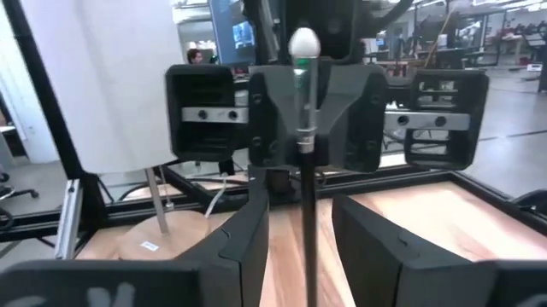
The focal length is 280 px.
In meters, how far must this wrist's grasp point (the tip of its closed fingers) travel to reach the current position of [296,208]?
0.44

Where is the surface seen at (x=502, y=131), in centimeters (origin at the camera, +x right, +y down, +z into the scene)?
(266.1, -26.8, 319.3)

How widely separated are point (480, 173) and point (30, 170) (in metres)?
5.08

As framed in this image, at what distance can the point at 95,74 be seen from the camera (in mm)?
293

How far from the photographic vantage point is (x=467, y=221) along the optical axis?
0.45 meters

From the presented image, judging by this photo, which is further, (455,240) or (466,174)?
(466,174)

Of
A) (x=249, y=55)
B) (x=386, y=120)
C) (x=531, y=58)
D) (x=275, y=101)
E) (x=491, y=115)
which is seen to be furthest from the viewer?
(x=531, y=58)

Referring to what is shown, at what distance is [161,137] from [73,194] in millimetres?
282

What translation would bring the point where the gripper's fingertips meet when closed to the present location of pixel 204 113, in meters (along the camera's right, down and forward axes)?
(-0.055, -0.045, 0.069)

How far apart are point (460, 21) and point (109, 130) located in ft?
16.58

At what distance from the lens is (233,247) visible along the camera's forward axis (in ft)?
0.21

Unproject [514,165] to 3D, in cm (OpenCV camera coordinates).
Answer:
(212.8, 9.1, 242.7)

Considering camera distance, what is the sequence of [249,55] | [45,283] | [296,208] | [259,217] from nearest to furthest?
1. [45,283]
2. [259,217]
3. [296,208]
4. [249,55]

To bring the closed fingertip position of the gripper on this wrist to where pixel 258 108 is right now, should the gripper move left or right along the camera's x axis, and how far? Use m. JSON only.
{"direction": "left", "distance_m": 0.019}

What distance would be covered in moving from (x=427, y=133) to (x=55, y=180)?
4017 millimetres

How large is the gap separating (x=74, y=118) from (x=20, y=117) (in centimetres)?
421.3

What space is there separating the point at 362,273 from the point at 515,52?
18.505 feet

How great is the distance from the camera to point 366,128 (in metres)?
0.15

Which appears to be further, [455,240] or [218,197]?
[218,197]

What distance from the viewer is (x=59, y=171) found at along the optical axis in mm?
3437

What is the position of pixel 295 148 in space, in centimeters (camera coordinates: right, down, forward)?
(0.8, -0.2, 10.2)

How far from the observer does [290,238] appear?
45.6 centimetres

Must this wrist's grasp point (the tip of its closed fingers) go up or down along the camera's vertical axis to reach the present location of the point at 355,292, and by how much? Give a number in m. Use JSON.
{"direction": "down", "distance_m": 0.023}

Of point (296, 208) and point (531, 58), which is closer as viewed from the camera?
point (296, 208)

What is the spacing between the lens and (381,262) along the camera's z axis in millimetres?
67

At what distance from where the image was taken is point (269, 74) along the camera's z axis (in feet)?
0.50

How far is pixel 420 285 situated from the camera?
52mm
